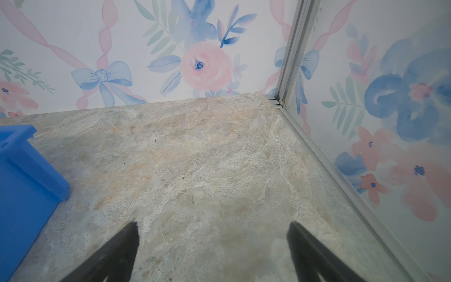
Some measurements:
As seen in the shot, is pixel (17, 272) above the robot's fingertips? No
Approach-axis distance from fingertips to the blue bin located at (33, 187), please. 103 mm
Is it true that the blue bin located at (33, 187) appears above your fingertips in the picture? Yes
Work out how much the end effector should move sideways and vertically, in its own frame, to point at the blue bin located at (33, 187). Left 241 mm, down 61 mm
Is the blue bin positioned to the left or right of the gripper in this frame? Left
